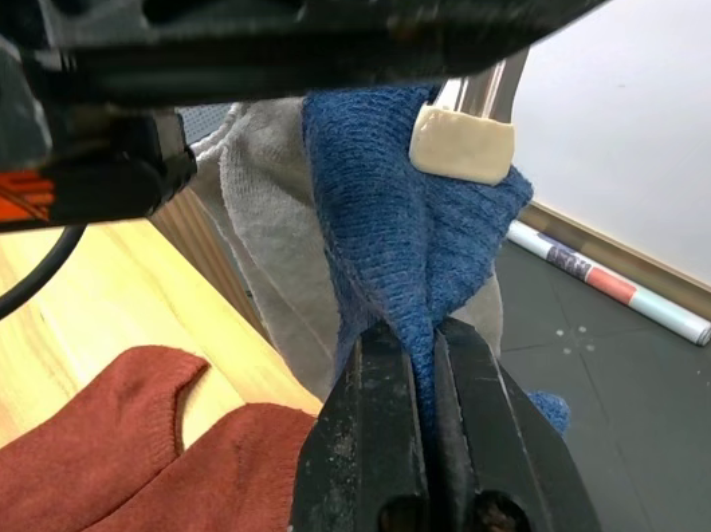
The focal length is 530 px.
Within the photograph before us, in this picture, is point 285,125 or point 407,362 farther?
point 285,125

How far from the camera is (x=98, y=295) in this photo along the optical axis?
1.280 ft

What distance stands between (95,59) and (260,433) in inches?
9.06

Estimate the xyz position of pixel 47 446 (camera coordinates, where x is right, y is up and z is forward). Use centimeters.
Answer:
(-17.3, -10.2, 29.3)

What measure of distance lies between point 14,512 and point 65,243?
6.90 inches

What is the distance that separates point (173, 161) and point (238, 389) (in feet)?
0.762

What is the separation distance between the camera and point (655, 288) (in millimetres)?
1006

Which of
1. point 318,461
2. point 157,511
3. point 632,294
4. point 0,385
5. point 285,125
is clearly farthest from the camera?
point 632,294

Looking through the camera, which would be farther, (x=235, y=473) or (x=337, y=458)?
(x=235, y=473)

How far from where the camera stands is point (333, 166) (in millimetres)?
103

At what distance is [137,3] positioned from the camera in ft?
0.211

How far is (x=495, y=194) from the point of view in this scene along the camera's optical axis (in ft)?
0.351

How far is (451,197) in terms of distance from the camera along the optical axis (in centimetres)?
10.6

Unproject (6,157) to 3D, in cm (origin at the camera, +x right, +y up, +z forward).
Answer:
(-4.5, 1.4, 6.9)

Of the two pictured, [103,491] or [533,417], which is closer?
[533,417]

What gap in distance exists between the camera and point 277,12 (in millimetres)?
63

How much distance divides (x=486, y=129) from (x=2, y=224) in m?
0.086

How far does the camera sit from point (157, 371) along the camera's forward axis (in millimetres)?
316

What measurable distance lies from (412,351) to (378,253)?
20 millimetres

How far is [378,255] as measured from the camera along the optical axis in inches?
3.66

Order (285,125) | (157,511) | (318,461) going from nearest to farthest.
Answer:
(318,461)
(285,125)
(157,511)

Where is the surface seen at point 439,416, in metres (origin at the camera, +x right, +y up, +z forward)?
(0.011, -0.021, 0.071)

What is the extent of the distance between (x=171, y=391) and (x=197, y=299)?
7.8 centimetres
